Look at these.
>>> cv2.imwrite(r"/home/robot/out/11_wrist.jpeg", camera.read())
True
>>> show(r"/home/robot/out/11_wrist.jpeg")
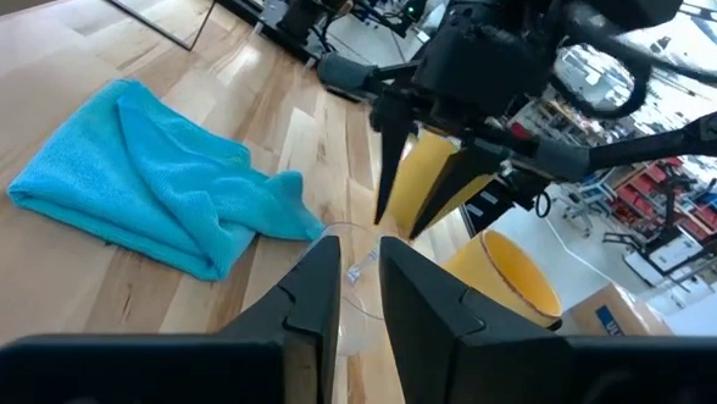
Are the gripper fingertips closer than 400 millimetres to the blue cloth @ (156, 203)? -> Yes
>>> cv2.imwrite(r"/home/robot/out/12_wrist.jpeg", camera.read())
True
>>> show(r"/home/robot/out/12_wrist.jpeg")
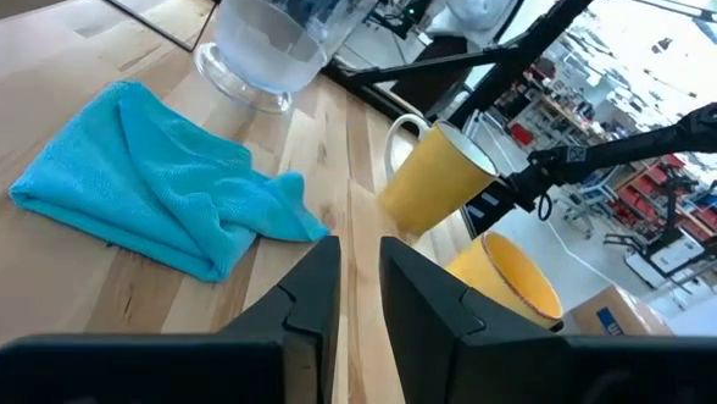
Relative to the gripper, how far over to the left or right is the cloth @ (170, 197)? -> Left by 119 millimetres
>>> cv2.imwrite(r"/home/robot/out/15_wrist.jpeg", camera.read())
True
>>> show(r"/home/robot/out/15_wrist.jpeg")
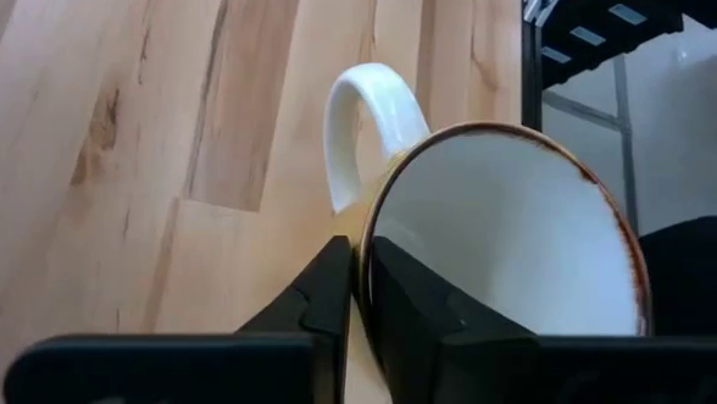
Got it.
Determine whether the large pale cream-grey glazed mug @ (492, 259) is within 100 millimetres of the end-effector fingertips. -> Yes
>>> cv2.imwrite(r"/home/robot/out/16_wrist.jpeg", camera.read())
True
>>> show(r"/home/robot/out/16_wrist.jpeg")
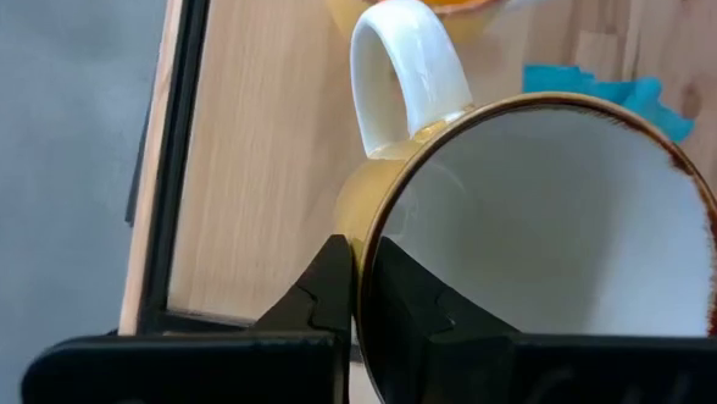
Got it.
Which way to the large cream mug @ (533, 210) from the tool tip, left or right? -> Right
